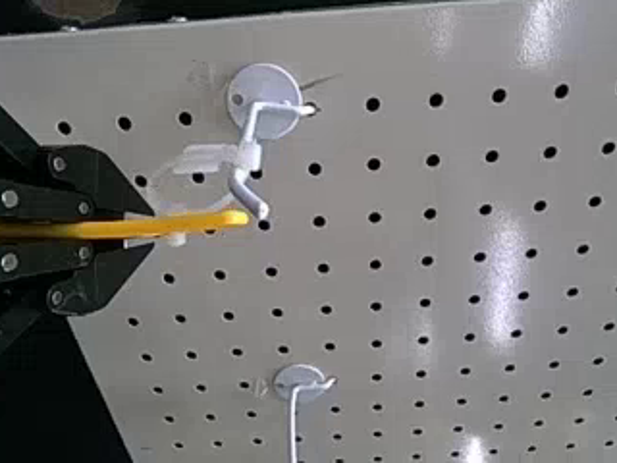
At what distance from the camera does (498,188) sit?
8.24 inches

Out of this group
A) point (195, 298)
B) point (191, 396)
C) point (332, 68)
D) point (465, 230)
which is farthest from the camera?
point (191, 396)

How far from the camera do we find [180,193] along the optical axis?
0.214 metres

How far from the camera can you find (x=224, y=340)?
25.9 centimetres

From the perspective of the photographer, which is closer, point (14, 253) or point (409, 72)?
point (14, 253)

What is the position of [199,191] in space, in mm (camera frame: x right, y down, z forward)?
(-55, -20, 213)

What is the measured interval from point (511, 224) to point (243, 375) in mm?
187

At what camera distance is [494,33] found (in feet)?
0.579

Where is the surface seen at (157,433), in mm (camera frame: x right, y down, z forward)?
(-108, 145, 301)

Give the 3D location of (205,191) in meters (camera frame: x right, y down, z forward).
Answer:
(-0.052, -0.020, 0.213)

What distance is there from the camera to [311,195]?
213 millimetres

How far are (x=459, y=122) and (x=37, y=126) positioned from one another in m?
0.199

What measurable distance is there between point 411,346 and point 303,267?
0.089 meters

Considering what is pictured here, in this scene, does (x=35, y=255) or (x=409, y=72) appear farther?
(x=409, y=72)

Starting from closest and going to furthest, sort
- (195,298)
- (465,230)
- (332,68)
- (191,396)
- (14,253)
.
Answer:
1. (14,253)
2. (332,68)
3. (465,230)
4. (195,298)
5. (191,396)

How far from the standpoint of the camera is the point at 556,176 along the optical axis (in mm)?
206

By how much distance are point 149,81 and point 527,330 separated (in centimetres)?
25.2

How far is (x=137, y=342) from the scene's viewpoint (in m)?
0.261

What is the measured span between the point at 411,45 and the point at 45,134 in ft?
0.573

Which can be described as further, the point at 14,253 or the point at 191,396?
the point at 191,396

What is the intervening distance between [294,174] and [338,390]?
154mm

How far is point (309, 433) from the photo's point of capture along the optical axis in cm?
29.9

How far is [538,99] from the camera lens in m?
0.189
